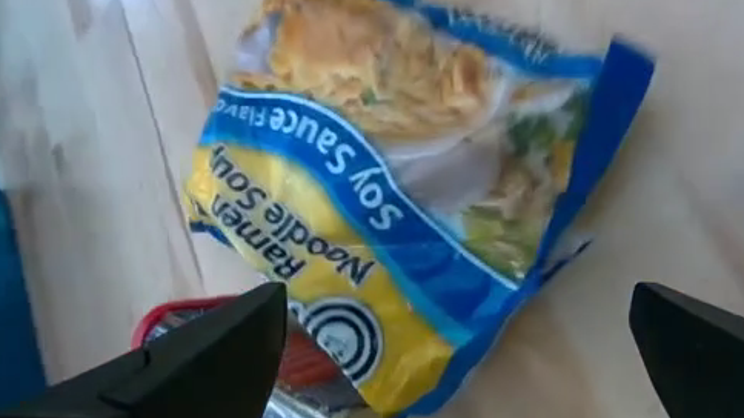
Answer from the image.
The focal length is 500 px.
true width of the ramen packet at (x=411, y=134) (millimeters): 120
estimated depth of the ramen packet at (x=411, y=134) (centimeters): 13.5
